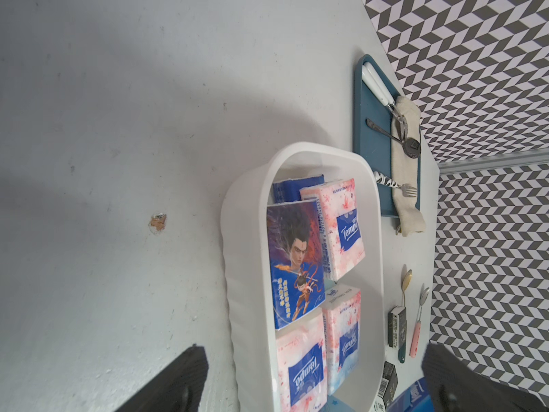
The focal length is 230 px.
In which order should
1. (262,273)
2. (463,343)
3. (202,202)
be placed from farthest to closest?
(463,343)
(202,202)
(262,273)

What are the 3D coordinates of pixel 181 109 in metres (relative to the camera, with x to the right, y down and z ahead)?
(-0.060, -0.059, 0.162)

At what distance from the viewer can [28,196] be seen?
115 millimetres

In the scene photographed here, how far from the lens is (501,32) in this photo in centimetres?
36.2

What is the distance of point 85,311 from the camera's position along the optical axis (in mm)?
126

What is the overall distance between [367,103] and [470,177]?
618 mm

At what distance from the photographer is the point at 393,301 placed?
0.44m

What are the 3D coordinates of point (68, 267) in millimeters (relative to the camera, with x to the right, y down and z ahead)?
(-100, 28, 123)

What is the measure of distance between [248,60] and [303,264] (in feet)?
0.54

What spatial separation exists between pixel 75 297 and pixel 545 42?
67.6 cm

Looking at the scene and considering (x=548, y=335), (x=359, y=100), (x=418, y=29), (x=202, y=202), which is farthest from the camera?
(x=548, y=335)

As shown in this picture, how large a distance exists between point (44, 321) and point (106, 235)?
0.139 feet

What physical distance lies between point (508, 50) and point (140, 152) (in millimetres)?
600

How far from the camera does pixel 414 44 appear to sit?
414 millimetres

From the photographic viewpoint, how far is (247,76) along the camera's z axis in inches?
7.86

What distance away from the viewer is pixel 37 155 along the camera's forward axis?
0.12 m

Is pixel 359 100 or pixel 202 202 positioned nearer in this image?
pixel 202 202

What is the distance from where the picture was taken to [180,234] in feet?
0.52

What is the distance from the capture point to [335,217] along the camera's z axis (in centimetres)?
19.0

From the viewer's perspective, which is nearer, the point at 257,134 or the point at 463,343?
the point at 257,134

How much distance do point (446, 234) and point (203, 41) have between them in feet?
2.78

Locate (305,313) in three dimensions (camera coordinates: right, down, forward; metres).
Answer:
(0.023, 0.072, 0.161)

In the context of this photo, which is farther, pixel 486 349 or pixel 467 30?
pixel 486 349
